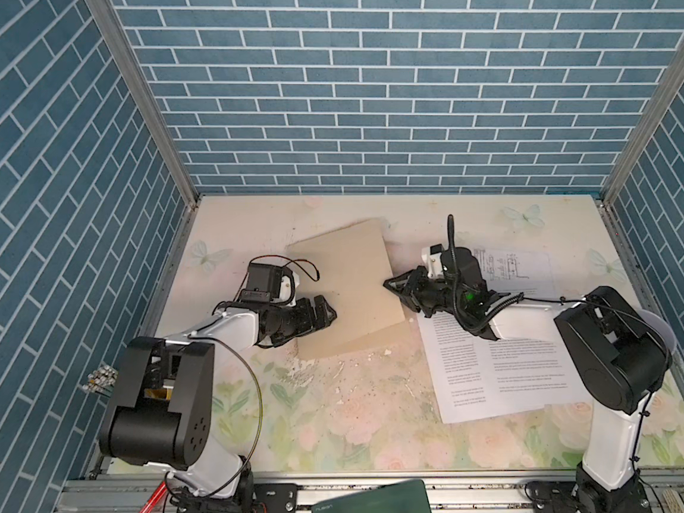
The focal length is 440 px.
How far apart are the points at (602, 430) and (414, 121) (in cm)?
77.4
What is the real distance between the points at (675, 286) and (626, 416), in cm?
61.3
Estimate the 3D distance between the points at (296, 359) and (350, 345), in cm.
12.0
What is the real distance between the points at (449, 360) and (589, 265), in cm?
45.4
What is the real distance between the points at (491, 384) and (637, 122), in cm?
74.9
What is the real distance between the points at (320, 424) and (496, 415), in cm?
34.2
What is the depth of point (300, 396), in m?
0.879
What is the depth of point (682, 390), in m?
0.913
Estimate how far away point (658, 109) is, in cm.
105.3
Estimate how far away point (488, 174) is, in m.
1.234
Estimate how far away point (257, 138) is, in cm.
113.5
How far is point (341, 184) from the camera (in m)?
1.262
